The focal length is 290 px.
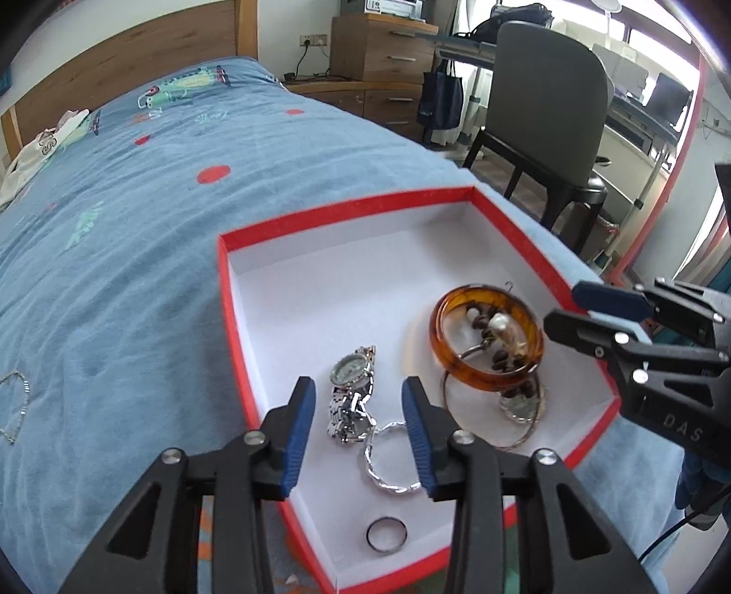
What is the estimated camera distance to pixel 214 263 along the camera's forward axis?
0.640 feet

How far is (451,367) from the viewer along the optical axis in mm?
149

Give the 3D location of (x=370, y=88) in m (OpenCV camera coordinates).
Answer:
(0.034, -1.122, 1.237)

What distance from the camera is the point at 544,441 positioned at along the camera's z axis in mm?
133

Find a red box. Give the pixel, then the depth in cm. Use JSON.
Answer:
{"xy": [335, 215], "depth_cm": 19.0}

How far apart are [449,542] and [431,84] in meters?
1.627

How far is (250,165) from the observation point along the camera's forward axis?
303 millimetres

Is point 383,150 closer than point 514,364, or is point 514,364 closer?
point 514,364

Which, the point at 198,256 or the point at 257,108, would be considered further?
the point at 257,108

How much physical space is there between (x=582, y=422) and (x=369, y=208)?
0.215m

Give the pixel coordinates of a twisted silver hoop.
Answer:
(386, 454)

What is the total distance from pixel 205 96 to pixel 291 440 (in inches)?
42.75

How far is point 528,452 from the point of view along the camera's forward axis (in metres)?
0.129

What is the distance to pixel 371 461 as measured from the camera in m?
0.126

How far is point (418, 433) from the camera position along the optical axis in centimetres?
8.7

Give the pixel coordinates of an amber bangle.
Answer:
(486, 343)

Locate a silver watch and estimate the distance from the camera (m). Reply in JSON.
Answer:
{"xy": [352, 396], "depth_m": 0.139}

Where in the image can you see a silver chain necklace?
(10, 405)

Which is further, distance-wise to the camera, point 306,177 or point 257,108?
point 257,108

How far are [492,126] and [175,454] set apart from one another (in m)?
1.050

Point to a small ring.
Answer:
(386,536)

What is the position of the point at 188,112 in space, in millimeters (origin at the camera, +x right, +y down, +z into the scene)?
(-469, -504, 539)

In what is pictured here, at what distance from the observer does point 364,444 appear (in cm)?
13.1
